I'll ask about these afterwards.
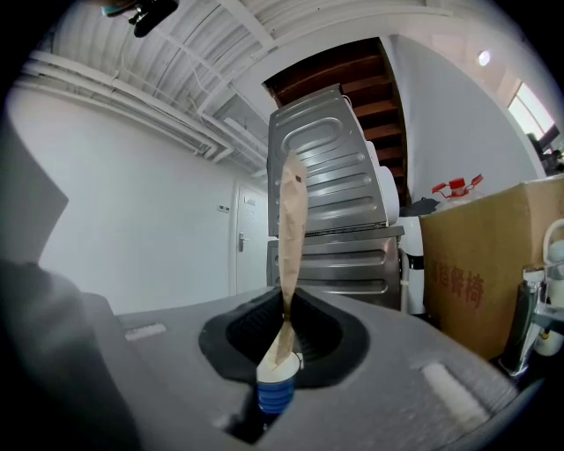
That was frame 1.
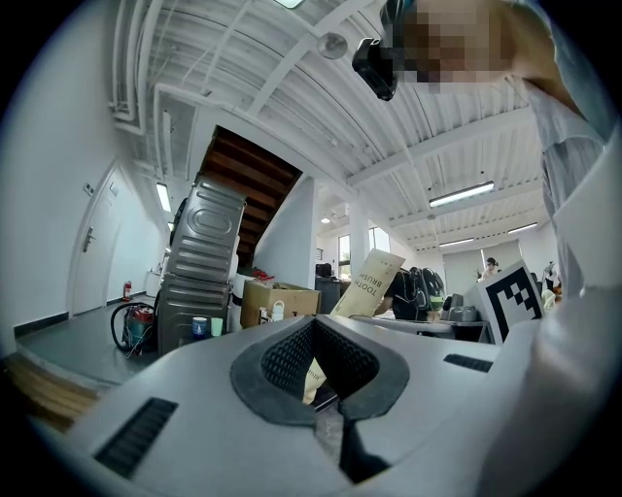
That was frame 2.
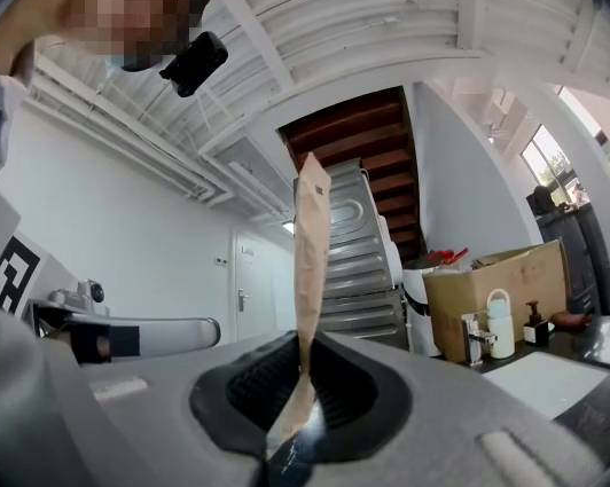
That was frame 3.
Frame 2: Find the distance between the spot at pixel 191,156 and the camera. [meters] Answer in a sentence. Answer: Relative to the camera, the spot at pixel 191,156 sits at a depth of 1.45 m.
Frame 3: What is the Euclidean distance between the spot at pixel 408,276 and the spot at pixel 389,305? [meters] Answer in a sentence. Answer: distance from the spot at pixel 408,276 to the spot at pixel 389,305 is roughly 0.85 m
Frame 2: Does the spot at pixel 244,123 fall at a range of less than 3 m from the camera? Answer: yes
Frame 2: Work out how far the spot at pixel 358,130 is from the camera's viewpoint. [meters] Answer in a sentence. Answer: From the lens, the spot at pixel 358,130 is about 1.47 m away.
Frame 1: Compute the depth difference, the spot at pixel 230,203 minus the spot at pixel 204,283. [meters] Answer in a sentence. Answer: Relative to the spot at pixel 204,283, the spot at pixel 230,203 is further back by 0.58 m.
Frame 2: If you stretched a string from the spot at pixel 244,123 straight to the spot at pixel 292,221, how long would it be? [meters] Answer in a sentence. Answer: The actual distance between the spot at pixel 244,123 and the spot at pixel 292,221 is close to 1.38 m.
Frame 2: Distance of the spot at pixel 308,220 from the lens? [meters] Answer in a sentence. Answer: Relative to the camera, the spot at pixel 308,220 sits at a depth of 1.85 m.
